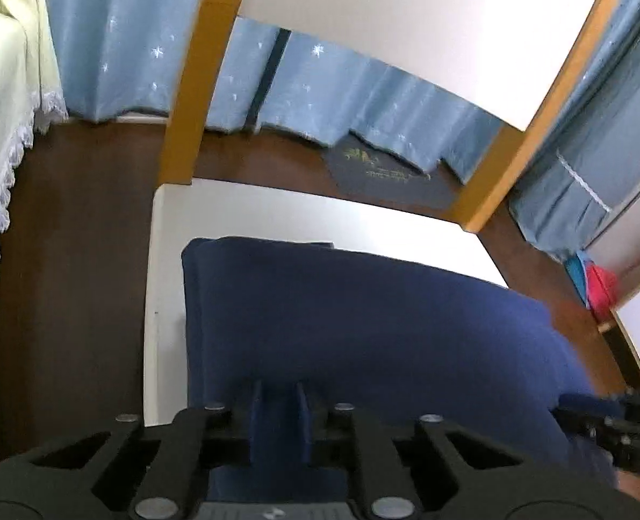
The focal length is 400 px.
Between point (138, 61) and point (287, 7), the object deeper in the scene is point (138, 61).
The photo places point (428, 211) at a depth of 129.9cm.
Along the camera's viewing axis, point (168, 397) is 19.1cm out.
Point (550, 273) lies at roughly 153.4cm from the camera.
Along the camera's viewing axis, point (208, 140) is 105.2cm out.
